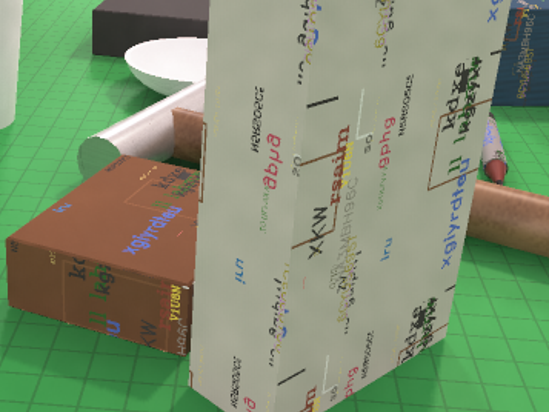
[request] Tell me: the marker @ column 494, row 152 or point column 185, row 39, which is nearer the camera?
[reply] Going with the marker @ column 494, row 152.
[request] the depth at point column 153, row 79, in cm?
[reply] 51.5 centimetres from the camera.
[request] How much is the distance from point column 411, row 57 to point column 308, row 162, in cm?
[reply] I get 4.4 centimetres.
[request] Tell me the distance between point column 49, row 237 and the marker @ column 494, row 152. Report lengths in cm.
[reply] It's about 24.6 centimetres.
